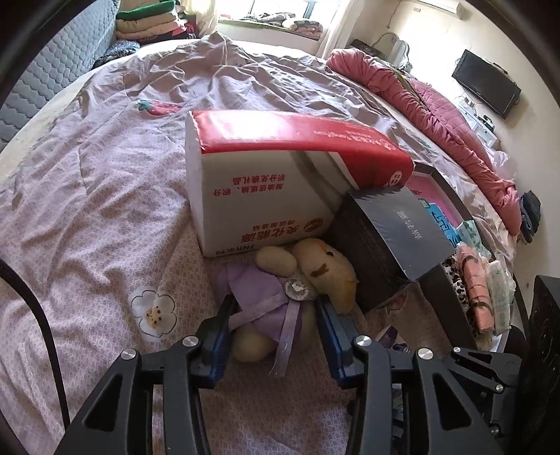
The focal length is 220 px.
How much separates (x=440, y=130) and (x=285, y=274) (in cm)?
94.0

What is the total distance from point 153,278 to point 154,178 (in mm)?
96

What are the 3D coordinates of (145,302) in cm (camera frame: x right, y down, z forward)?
(-7.7, 3.3, 10.5)

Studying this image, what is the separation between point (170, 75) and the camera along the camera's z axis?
270 millimetres

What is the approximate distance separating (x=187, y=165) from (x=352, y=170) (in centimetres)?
11.0

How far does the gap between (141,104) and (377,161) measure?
1.042 feet

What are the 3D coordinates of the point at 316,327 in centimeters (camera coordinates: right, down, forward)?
(2.1, 4.5, 11.0)

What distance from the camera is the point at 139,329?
94mm

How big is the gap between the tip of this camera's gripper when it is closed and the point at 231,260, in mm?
42

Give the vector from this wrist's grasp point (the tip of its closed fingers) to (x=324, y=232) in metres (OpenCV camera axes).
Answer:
(0.037, -0.045, 0.037)

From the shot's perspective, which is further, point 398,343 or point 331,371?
point 398,343

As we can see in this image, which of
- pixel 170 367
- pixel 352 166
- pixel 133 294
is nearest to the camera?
pixel 170 367

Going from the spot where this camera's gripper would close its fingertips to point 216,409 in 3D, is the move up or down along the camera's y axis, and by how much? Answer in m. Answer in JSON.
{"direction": "down", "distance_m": 0.054}

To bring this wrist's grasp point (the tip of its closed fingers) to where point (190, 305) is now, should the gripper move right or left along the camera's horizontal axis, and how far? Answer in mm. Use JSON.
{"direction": "left", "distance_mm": 52}

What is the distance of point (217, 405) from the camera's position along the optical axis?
0.089 meters

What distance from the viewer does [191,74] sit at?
0.316m

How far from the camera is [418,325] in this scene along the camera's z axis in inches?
6.15

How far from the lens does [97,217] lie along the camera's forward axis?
0.124 metres

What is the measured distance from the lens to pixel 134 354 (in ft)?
0.206

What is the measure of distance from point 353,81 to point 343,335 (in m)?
1.187

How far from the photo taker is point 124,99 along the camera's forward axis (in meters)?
0.226

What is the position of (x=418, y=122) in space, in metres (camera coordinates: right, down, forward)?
(0.595, -0.517, 0.656)

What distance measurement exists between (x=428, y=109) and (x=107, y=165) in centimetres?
117.9

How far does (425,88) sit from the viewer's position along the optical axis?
28.87 inches

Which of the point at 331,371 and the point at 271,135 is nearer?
the point at 331,371

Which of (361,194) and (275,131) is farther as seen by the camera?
(361,194)

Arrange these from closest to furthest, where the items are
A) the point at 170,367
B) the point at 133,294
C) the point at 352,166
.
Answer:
the point at 170,367 → the point at 133,294 → the point at 352,166
